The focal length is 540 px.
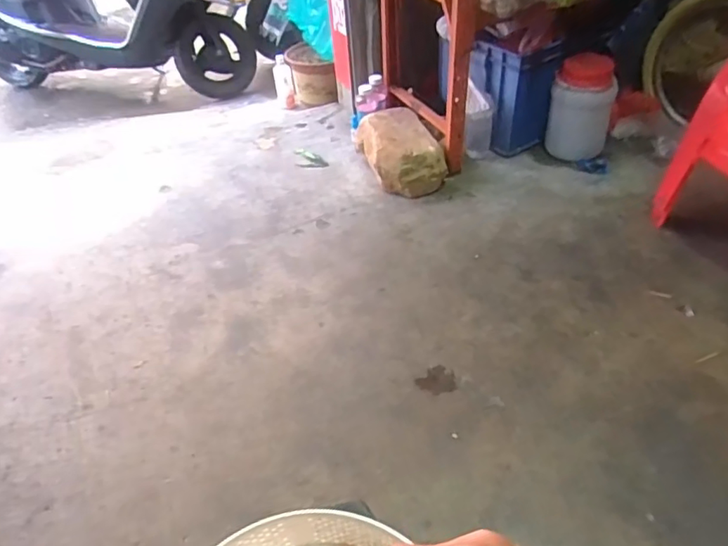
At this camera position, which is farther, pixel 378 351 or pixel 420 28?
pixel 420 28

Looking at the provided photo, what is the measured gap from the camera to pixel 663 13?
1.793 meters

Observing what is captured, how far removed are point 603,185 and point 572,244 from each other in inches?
13.78

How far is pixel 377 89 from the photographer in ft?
6.169

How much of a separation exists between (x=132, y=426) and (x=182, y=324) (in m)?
0.278

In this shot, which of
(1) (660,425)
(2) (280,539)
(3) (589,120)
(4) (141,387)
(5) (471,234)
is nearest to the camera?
(2) (280,539)

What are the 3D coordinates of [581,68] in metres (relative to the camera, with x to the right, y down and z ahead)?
(0.641, -0.601, 1.595)

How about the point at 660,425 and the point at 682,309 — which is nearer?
the point at 660,425

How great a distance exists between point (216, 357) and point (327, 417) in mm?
306

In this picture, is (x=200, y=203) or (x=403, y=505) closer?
(x=403, y=505)

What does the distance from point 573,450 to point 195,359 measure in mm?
789

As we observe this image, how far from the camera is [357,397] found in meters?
1.065

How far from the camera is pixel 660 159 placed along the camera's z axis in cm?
175.2

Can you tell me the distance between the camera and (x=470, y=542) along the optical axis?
0.943ft

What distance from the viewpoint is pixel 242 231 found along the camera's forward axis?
1.553m

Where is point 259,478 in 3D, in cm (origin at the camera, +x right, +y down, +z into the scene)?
(-18.6, 36.7, 96.7)

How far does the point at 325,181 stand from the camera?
1752 mm

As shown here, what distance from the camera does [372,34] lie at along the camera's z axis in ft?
5.937

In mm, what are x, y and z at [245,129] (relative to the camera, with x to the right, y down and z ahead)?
(-459, -557, 2101)

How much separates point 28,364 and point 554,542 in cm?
114.6

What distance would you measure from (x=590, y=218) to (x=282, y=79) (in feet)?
4.939

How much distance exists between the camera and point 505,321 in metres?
1.238

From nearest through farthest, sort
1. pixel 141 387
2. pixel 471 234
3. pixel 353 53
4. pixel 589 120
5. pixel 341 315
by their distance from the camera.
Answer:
pixel 141 387, pixel 341 315, pixel 471 234, pixel 589 120, pixel 353 53
